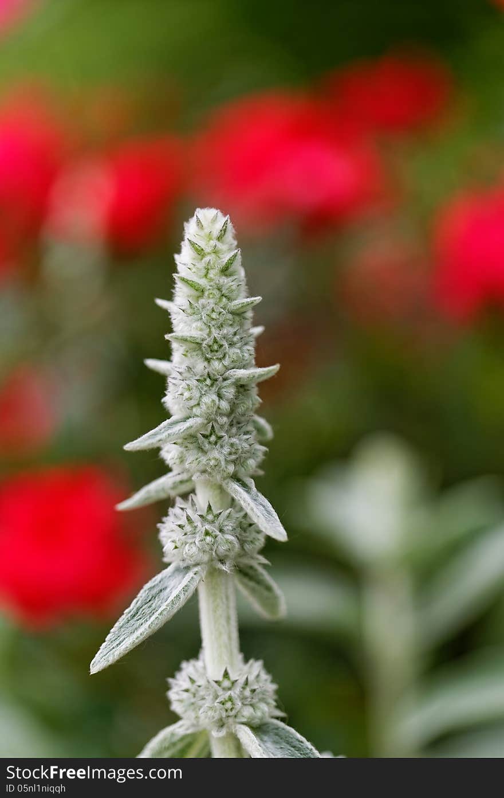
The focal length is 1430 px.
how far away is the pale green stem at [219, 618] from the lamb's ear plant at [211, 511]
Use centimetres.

Just about 2.6 cm.

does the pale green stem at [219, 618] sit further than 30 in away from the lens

No.

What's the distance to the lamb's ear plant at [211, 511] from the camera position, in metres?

0.355 m.

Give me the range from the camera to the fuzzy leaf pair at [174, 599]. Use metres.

Depth: 0.336 m.

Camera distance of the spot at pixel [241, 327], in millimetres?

Approximately 351 mm.

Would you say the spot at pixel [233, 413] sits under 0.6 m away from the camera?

Yes.

